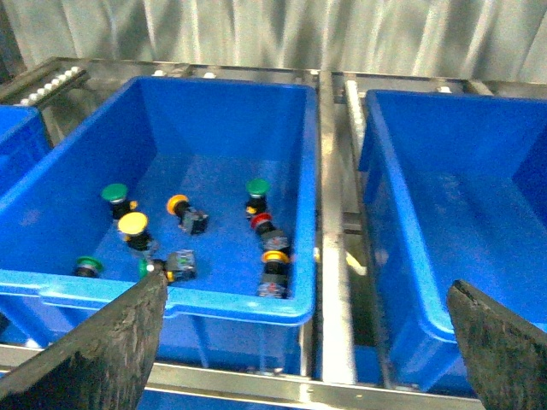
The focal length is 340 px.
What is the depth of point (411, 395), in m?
0.369
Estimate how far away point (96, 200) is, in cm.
52.8
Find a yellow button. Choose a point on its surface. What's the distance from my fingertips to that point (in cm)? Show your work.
Where the fingertips would meet: at (303, 282), depth: about 10.2 cm
Yellow button: at (133, 223), depth: about 48.5 cm
Ahead = object depth - fingertip depth = 48.5 - 10.2 = 38.3 cm
Right of the fingertips: about -20.8 cm
Down from the fingertips: about -0.3 cm
Distance = sqrt(ahead^2 + right^2 + down^2) = sqrt(38.3^2 + (-20.8)^2 + (-0.3)^2) = 43.6 cm
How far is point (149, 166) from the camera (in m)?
0.715
